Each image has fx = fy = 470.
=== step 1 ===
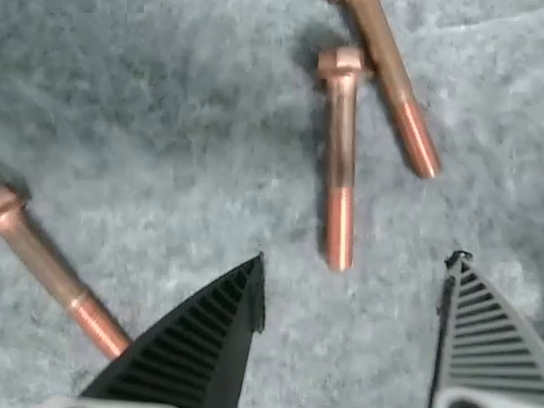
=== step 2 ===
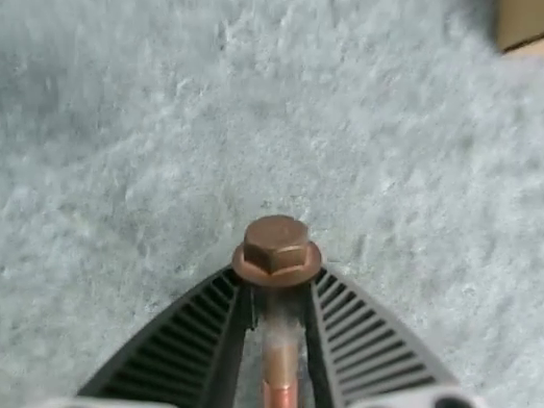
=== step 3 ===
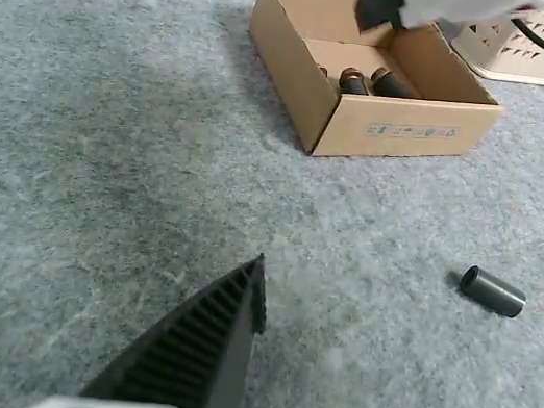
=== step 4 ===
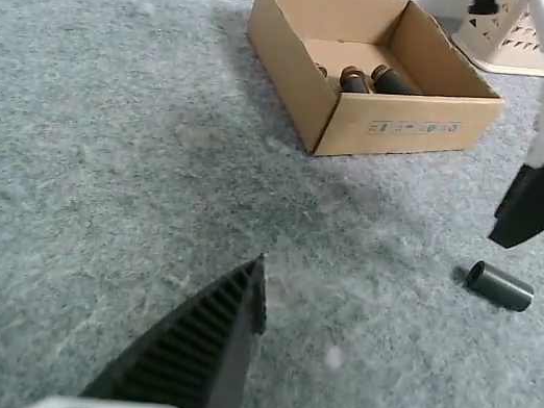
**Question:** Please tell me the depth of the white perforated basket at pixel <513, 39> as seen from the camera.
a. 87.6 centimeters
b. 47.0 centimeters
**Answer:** b.

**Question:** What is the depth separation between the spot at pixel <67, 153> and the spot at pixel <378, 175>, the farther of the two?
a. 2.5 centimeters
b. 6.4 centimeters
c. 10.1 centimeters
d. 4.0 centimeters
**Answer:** b.

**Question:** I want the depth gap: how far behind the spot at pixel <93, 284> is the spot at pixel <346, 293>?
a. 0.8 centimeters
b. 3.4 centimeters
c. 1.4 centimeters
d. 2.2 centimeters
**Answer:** b.

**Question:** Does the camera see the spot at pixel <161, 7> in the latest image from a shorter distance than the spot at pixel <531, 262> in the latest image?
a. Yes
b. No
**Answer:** b.

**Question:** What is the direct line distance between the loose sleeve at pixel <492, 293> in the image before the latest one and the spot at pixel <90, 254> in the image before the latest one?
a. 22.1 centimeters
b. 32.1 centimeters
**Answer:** a.

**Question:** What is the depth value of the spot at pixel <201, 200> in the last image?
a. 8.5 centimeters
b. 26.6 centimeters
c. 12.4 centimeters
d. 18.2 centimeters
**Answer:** b.

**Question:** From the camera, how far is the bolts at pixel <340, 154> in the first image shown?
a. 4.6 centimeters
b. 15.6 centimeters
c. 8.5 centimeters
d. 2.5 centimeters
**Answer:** b.

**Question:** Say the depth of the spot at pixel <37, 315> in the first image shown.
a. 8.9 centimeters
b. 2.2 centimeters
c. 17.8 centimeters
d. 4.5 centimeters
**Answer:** c.

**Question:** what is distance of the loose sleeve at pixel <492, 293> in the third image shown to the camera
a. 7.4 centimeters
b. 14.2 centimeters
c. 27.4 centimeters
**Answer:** c.

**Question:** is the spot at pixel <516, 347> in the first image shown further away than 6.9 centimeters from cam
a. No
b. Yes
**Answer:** b.

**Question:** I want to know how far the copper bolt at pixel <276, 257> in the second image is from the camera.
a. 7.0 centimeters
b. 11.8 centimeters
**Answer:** b.

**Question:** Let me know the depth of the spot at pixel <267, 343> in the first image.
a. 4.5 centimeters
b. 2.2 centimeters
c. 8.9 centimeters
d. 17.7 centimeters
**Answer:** d.

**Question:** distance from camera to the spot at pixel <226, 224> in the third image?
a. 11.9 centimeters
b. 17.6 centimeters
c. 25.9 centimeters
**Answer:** c.

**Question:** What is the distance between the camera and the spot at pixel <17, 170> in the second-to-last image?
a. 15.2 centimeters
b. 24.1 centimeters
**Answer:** b.

